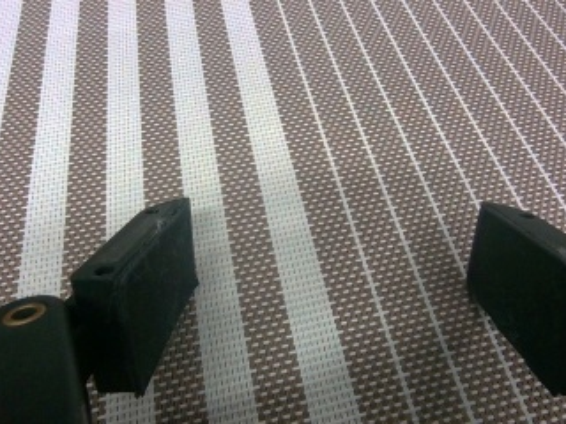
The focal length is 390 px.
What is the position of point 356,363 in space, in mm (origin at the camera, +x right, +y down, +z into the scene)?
(18, 37, 92)

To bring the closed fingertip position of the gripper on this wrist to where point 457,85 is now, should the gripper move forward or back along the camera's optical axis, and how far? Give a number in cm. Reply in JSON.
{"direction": "forward", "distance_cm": 2.1}

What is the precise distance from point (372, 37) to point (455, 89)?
0.124ft

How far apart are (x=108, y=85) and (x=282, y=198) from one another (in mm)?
77

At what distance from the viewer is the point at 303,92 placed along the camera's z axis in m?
0.133

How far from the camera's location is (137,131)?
0.417ft

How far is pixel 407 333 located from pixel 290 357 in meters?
0.030

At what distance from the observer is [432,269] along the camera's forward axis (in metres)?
0.103

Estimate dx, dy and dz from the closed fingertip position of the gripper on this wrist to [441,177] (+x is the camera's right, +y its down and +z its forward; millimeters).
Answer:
(35, -18, 3)

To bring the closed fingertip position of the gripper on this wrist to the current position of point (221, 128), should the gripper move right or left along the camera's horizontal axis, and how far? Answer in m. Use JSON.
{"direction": "left", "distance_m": 0.034}

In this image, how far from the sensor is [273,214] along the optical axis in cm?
11.2

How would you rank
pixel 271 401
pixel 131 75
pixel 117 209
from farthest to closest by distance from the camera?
pixel 131 75
pixel 117 209
pixel 271 401

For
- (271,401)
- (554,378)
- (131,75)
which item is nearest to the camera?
(554,378)

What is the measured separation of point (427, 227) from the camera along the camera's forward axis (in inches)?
4.28

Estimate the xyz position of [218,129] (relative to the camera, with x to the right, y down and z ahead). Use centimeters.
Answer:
(-2.1, -2.7, 12.7)

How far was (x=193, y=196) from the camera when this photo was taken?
115 mm

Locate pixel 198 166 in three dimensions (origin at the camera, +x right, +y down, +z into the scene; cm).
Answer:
(-2.6, -1.4, 12.0)

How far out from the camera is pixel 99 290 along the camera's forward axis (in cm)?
6.2

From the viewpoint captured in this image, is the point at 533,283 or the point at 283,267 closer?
the point at 533,283

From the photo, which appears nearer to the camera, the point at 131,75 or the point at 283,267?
the point at 283,267

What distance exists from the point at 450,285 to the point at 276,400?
53mm

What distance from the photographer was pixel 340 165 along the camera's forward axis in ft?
0.392

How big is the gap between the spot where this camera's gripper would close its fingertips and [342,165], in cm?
2.4

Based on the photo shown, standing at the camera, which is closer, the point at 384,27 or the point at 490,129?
the point at 490,129

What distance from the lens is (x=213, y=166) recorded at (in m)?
0.120

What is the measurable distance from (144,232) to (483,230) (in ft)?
0.240
